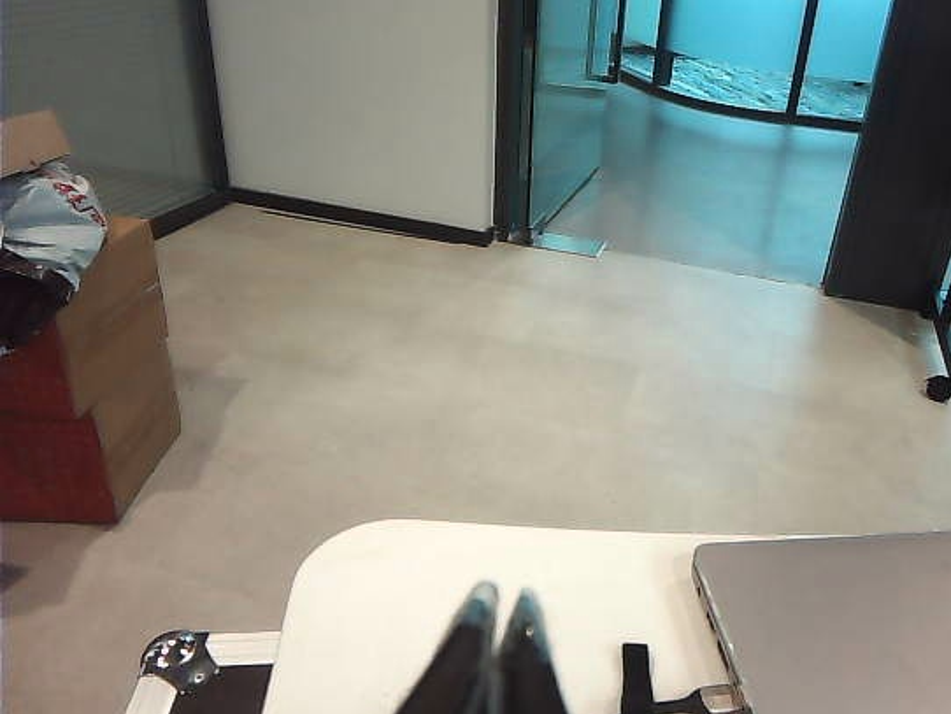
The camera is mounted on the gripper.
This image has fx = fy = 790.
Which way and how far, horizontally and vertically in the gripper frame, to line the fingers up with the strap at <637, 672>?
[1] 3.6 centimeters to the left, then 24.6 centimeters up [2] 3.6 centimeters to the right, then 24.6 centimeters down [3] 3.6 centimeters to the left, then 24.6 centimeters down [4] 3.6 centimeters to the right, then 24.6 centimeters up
[2] 3.6 centimeters to the right, then 24.6 centimeters down
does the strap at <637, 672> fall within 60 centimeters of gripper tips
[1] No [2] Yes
[2] Yes
